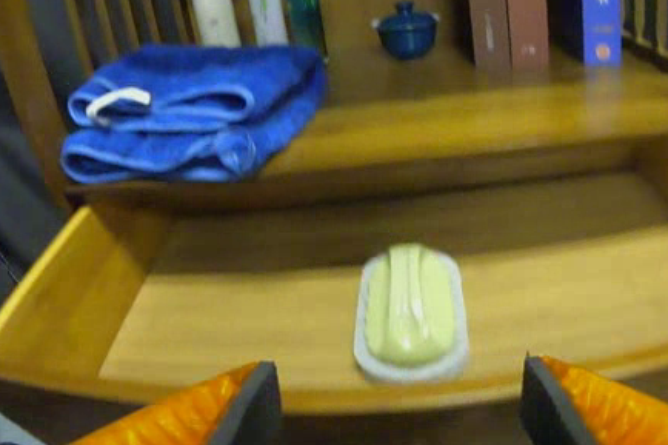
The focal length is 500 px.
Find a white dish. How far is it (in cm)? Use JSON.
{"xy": [408, 311], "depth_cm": 31.4}
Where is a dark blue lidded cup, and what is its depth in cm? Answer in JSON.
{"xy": [408, 30], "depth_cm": 49.7}
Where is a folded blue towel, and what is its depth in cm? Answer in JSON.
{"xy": [194, 113], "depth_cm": 33.0}
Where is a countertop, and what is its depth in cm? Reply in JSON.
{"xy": [514, 116], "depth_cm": 36.3}
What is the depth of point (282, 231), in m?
0.454
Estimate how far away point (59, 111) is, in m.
0.323
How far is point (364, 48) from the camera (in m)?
0.613
